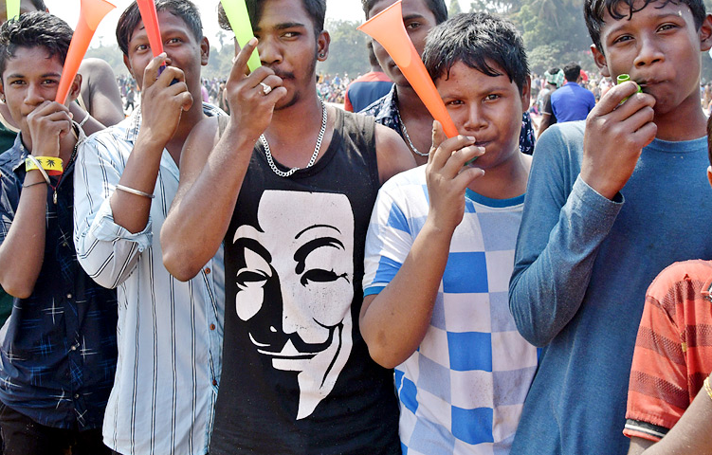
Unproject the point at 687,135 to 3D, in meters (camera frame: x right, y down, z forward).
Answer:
(0.75, -0.21, 1.71)

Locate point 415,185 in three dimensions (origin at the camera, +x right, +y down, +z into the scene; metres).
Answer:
(0.16, -0.12, 2.02)

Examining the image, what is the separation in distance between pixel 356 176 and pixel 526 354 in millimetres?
676

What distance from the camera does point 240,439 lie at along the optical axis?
6.65 feet

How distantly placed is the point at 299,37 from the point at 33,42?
103cm

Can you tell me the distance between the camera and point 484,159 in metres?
1.98

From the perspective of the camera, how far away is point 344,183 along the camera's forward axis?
210cm

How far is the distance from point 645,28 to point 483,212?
0.60 metres

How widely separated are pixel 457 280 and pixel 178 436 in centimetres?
100

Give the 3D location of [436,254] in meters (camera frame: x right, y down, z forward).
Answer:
(0.19, 0.06, 1.77)

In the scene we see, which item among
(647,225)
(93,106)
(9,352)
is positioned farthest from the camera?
(93,106)

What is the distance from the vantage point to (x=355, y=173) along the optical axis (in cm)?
213

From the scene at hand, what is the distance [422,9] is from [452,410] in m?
2.09

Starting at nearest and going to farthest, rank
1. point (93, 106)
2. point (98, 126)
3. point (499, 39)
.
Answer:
point (499, 39) < point (98, 126) < point (93, 106)

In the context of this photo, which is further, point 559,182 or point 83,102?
point 83,102

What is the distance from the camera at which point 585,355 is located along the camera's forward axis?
1.68 m

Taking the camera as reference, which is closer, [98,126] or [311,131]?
[311,131]

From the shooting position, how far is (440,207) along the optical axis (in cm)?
174

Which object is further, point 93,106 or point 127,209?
point 93,106

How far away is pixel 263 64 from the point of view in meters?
2.16

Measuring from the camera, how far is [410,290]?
1.79 metres

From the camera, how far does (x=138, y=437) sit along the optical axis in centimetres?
219

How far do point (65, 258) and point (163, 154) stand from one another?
515mm
